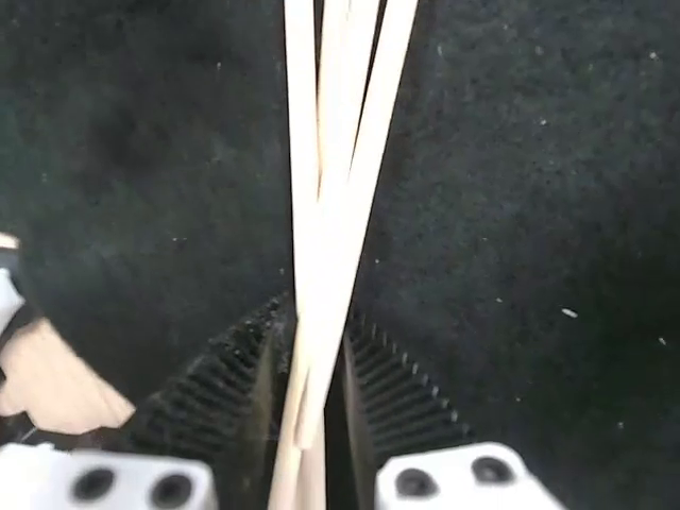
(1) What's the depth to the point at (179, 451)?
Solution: Approximately 8.3 cm.
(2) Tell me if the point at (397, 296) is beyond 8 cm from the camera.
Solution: Yes.
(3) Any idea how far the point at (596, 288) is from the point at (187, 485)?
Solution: Approximately 10.1 cm.
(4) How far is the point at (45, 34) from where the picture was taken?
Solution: Approximately 11.1 cm.
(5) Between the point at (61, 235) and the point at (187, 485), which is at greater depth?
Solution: The point at (61, 235).
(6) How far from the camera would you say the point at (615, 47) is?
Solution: Approximately 10.7 cm.
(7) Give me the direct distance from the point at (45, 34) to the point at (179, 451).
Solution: Approximately 9.7 cm.
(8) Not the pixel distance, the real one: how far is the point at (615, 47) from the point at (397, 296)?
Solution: Approximately 7.5 cm.
